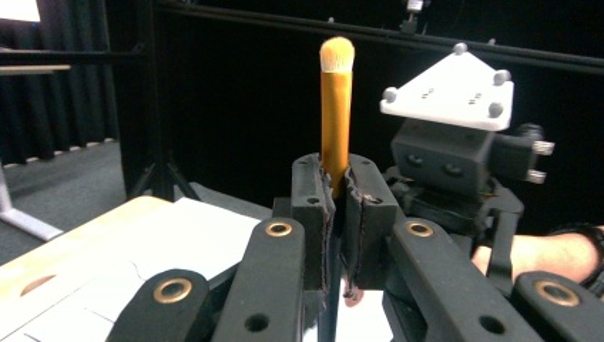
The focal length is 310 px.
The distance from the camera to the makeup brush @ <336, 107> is 8.7 cm.
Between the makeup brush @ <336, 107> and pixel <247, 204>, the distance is 151.8 cm.
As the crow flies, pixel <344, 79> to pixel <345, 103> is 0.7 cm.
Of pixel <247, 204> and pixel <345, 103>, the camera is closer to pixel <345, 103>.
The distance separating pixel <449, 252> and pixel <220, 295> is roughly 4.9 cm.
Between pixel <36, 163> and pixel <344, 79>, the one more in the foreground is pixel <344, 79>.
